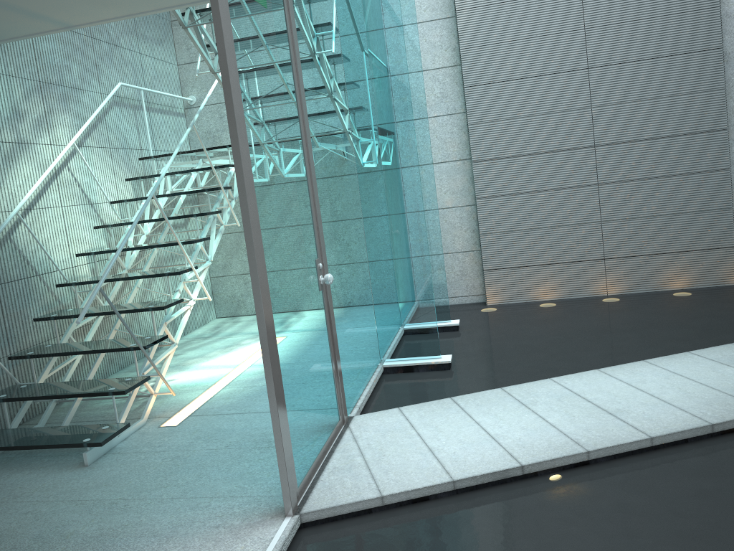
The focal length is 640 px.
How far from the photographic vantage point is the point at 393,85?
373 cm

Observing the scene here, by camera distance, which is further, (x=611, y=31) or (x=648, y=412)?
(x=611, y=31)

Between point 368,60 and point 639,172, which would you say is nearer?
point 368,60

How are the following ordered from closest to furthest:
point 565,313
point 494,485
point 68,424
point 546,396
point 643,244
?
point 494,485
point 546,396
point 68,424
point 565,313
point 643,244

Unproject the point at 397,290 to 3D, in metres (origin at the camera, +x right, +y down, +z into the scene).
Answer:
(0.19, 0.22, 3.88)

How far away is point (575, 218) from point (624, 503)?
3433 mm

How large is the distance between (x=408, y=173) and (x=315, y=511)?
6.94 feet

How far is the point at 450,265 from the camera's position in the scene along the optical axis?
5.70 metres

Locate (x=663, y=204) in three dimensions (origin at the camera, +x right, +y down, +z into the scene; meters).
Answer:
(2.39, -0.40, 5.12)

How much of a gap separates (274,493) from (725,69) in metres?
4.81

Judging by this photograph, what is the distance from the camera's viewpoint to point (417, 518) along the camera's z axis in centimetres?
221

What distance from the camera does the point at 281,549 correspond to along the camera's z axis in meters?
2.02

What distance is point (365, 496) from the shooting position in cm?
228

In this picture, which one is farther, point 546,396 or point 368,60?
point 368,60

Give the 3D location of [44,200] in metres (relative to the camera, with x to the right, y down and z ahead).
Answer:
(-2.04, -0.33, 4.01)

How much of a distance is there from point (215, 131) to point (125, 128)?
1.10 meters

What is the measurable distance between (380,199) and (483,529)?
7.07ft

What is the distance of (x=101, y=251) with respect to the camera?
13.3 feet

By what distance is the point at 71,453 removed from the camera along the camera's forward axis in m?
3.07

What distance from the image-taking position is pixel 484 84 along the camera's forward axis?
5277mm

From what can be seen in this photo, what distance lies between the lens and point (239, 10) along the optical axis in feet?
7.30

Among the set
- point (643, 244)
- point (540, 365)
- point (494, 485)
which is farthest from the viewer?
point (643, 244)

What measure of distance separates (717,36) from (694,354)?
9.32 ft
